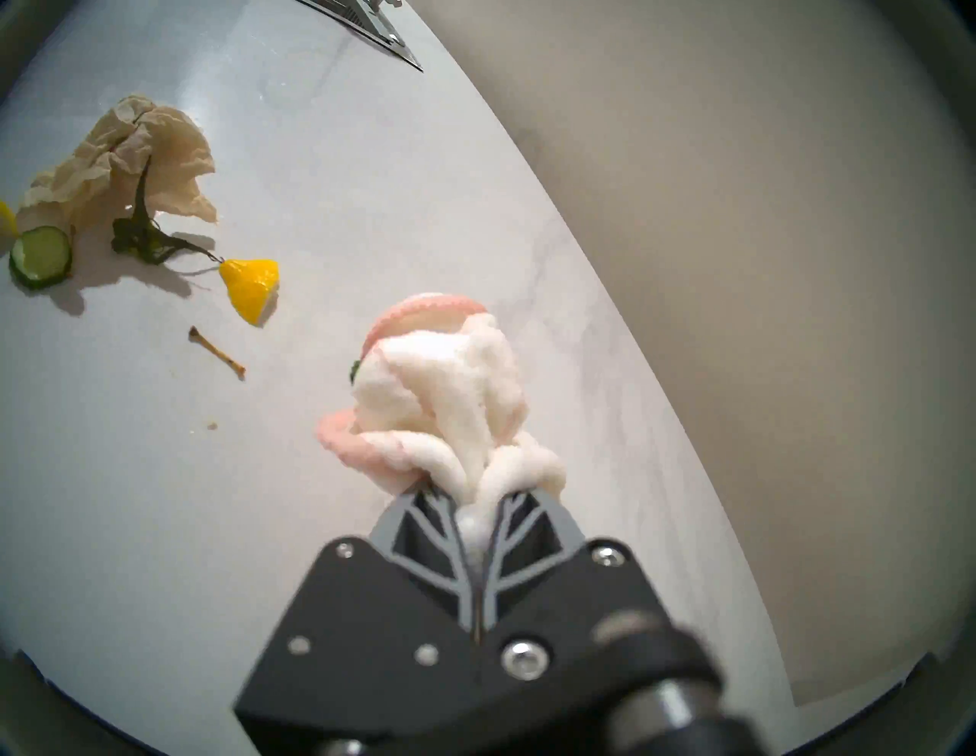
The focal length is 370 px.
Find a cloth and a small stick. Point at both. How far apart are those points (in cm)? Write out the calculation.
Cloth: pixel (439, 394), depth ~ 9.8 cm
Small stick: pixel (195, 334), depth ~ 13.9 cm
Offset across the image ~ 10.8 cm
Depth offset = 13.9 - 9.8 = 4.1 cm
Distance = sqrt(offset across the image**2 + depth offset**2) = sqrt(10.8**2 + 4.1**2) = 11.6 cm
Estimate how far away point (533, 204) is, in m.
0.619
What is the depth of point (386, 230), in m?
0.273
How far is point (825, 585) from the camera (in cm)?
63.6
